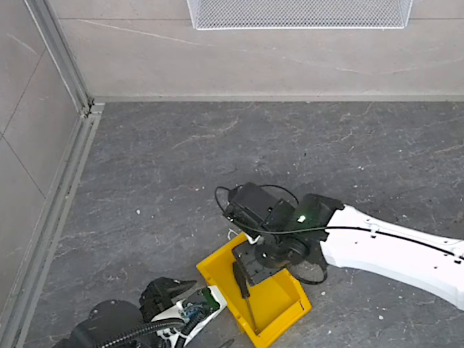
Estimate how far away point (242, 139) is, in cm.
115.7
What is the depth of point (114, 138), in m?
1.158
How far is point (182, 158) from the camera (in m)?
1.116
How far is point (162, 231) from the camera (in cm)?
100.1
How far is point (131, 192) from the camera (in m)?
1.061
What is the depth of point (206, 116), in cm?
120.4
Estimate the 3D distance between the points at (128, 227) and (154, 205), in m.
0.066
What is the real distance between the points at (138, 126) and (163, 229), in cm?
30.2
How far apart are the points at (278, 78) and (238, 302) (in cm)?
57.1
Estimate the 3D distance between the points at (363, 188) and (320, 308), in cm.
28.8
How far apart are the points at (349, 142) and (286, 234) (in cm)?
58.1
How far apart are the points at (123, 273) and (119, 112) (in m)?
0.450
